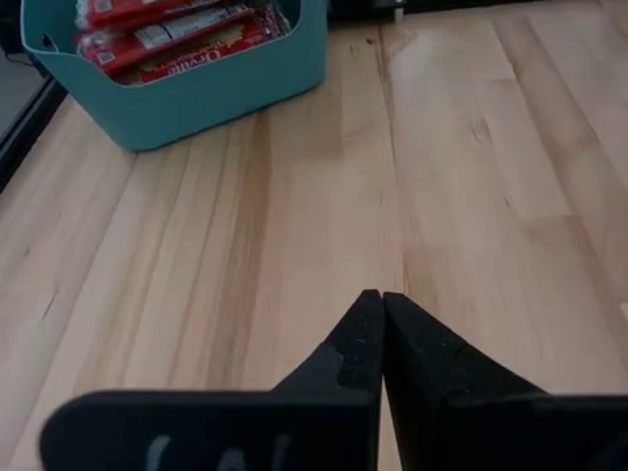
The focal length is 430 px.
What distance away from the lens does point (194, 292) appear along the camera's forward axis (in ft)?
1.038

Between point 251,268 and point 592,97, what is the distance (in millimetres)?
360

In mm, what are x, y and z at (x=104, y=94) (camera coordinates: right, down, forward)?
(-177, -119, 374)

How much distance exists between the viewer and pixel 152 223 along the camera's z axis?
1.227 feet

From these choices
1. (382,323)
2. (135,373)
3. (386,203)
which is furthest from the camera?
(386,203)

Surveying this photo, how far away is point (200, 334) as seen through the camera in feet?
0.951

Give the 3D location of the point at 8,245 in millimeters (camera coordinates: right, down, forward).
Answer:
(-264, 9, 386)

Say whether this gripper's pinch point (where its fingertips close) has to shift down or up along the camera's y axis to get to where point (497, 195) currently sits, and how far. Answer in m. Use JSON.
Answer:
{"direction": "up", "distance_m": 0.052}

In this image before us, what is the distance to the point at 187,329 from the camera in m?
0.295

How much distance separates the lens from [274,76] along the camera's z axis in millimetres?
419

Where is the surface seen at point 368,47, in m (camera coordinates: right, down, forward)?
(0.064, -0.220, 0.495)

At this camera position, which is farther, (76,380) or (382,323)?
(76,380)

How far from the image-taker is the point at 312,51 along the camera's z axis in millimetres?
417

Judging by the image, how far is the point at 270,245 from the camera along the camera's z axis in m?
0.332

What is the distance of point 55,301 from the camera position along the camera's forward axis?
0.337 meters

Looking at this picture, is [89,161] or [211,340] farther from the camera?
[89,161]

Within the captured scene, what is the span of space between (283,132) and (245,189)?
3.09 inches

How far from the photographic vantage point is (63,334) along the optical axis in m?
0.314

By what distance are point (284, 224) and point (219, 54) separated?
18.9 cm

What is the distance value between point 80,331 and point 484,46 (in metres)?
0.481

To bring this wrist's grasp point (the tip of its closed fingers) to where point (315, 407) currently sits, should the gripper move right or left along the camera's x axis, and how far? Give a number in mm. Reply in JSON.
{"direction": "left", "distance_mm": 19}

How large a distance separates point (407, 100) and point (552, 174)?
0.160 meters

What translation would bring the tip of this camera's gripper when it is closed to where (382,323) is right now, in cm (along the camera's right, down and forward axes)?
(-0.5, -0.3, -2.5)

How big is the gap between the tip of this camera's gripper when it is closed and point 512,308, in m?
0.193

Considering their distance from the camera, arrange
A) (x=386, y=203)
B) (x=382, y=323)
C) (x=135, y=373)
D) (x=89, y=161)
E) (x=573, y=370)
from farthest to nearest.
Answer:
(x=89, y=161)
(x=386, y=203)
(x=135, y=373)
(x=573, y=370)
(x=382, y=323)

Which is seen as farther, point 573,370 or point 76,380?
point 76,380

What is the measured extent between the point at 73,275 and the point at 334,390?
0.351 meters
